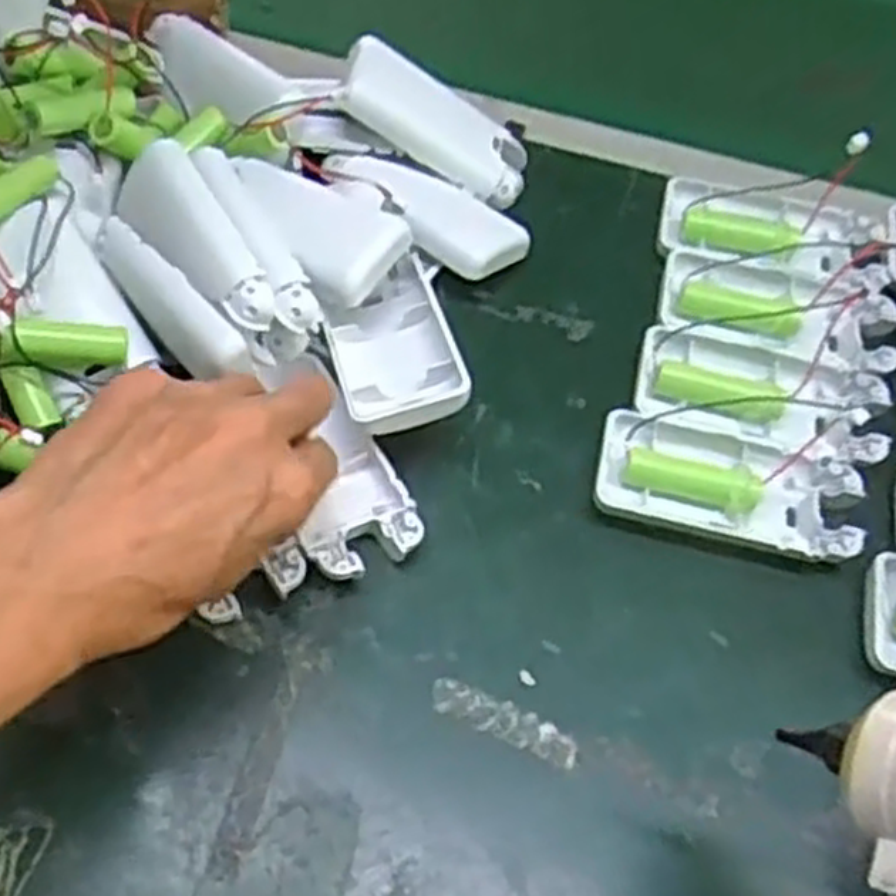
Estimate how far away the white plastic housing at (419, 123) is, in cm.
47.4
